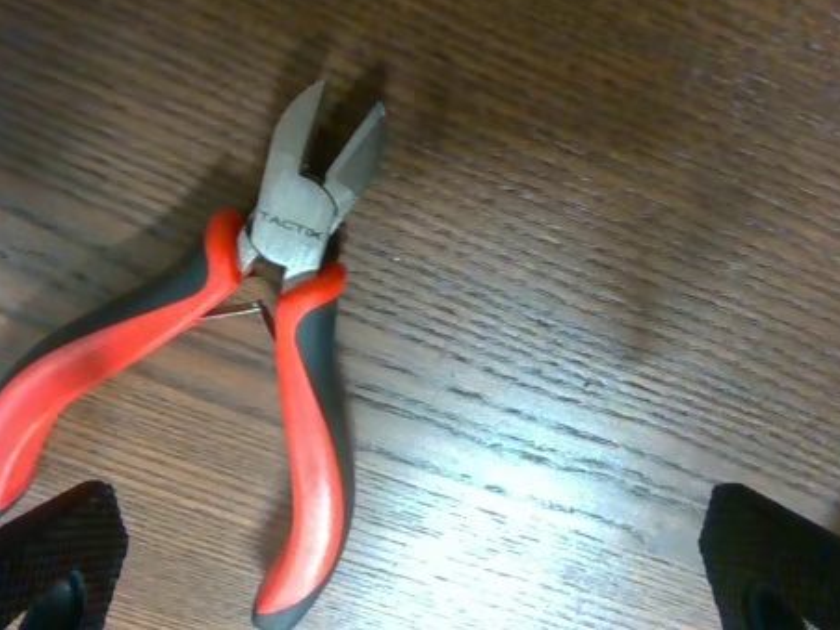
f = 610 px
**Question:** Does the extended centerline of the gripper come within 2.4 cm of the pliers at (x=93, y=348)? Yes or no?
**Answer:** No.

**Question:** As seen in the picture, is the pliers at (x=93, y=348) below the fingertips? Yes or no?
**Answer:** No.

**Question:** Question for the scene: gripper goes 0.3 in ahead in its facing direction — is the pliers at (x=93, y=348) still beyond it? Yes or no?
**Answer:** Yes.

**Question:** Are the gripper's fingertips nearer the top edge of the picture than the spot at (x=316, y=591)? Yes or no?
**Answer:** Yes.

